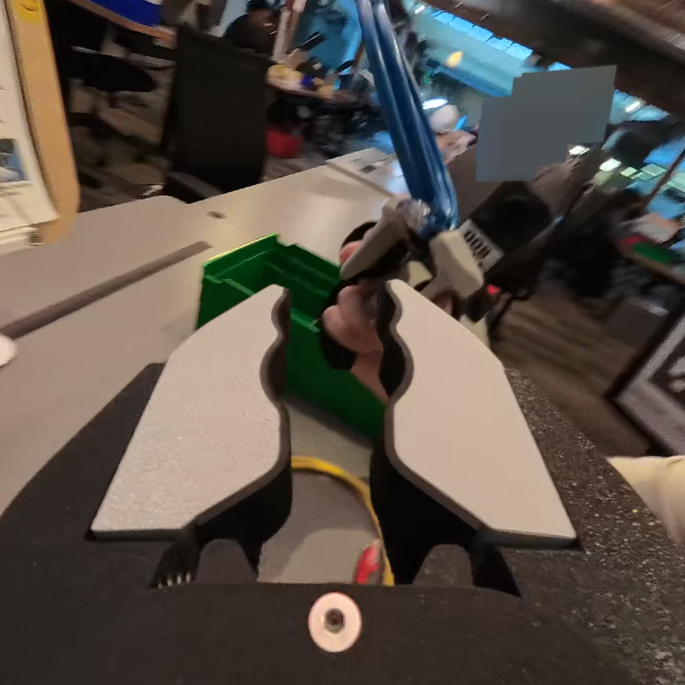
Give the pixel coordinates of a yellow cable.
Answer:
(348, 481)

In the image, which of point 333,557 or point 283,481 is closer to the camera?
point 283,481

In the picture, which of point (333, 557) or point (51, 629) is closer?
point (51, 629)

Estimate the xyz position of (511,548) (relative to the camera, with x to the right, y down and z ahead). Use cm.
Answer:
(2.4, 2.9, 6.3)

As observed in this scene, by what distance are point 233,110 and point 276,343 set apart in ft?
5.40

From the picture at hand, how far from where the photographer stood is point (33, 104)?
1.124 feet

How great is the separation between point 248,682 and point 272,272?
67.3cm

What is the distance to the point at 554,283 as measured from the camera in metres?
4.90

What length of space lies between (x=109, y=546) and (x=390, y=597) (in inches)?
1.53

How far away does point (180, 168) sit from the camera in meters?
1.39

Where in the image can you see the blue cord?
(393,91)

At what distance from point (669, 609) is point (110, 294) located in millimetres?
612

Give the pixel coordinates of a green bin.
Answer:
(248, 276)

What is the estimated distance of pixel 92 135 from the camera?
2.92 m

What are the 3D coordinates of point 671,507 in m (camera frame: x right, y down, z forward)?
(0.299, 0.148, 0.407)

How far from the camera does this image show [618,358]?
3.56 meters

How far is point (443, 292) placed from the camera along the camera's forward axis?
233 mm

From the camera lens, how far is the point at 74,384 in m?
0.42

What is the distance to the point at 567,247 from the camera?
4384 mm
